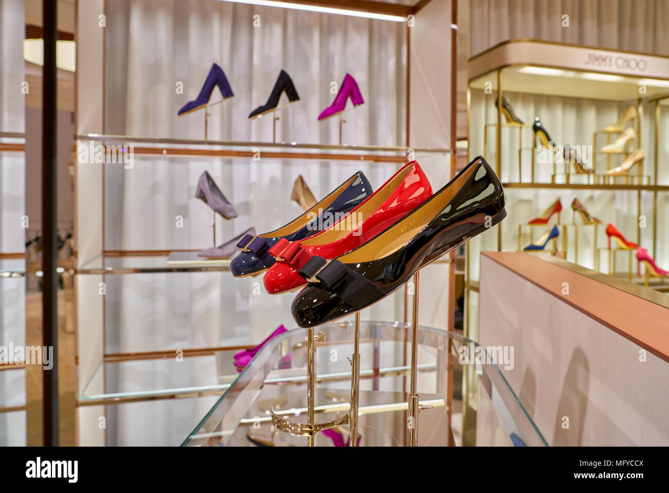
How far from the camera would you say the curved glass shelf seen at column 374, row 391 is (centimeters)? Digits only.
89.8

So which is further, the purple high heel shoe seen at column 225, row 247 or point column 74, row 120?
purple high heel shoe seen at column 225, row 247

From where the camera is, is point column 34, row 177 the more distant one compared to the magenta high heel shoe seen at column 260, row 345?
No.

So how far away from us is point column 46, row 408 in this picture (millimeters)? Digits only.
1157

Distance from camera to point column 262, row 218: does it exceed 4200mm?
No.

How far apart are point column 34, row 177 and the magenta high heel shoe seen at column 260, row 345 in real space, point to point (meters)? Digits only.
0.642

